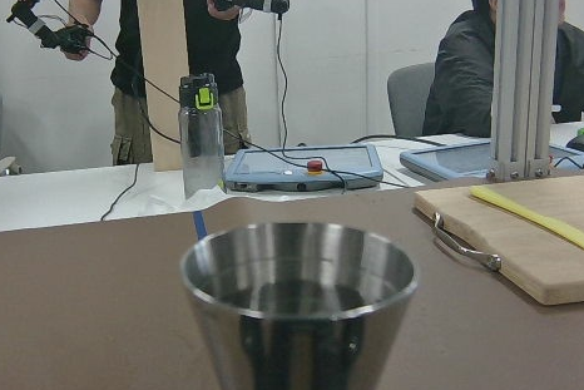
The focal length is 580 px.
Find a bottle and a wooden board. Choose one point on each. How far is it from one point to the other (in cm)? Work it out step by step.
Bottle: at (199, 113), depth: about 89.5 cm
Wooden board: at (558, 274), depth: about 43.2 cm
Offset in the image plane: about 34.2 cm
Depth offset = 89.5 - 43.2 = 46.3 cm
Total distance = sqrt(offset in the image plane^2 + depth offset^2) = sqrt(34.2^2 + 46.3^2) = 57.6 cm
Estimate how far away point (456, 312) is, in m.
0.424
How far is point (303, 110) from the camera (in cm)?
267.7
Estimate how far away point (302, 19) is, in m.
2.579
